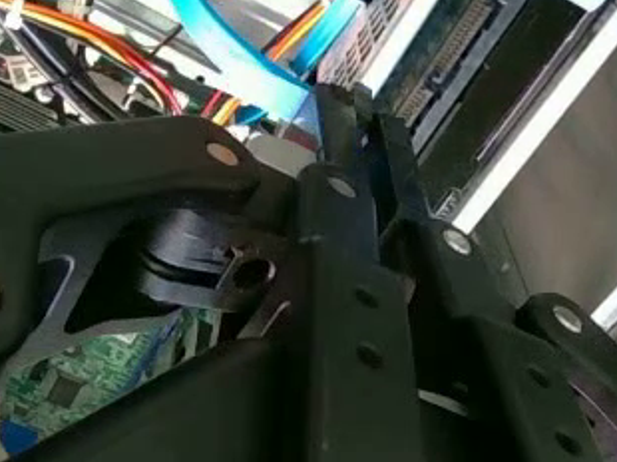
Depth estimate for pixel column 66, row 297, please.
Somewhere near 9.9cm.
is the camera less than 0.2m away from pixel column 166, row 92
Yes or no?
No
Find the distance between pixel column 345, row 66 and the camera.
22.2cm, roughly.
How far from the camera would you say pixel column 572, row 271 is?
Close to 25.5cm.
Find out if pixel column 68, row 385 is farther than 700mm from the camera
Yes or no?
No
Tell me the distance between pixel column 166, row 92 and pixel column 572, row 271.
Roughly 14.5cm.
